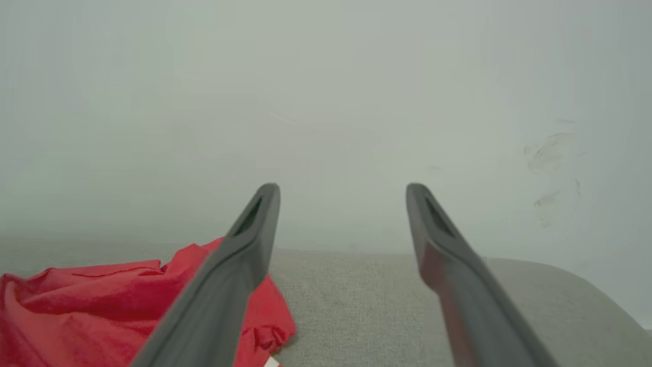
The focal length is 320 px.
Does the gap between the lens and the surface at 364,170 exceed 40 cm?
Yep.
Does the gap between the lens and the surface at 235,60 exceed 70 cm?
Nope.
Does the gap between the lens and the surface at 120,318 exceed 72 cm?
Nope.
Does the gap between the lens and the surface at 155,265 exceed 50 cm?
Nope.
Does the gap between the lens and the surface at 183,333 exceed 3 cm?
Yep.
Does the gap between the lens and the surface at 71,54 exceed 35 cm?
Yep.
